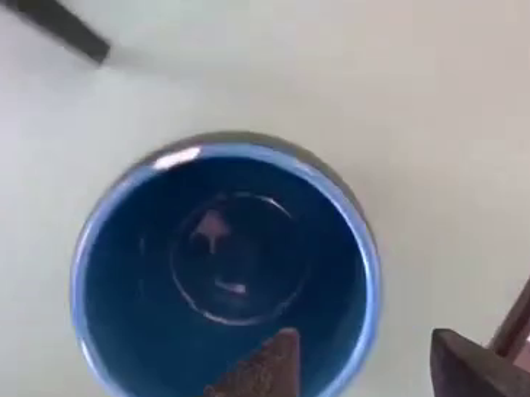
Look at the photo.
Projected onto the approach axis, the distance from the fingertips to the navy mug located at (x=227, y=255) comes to 10 centimetres.
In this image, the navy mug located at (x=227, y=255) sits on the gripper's left.
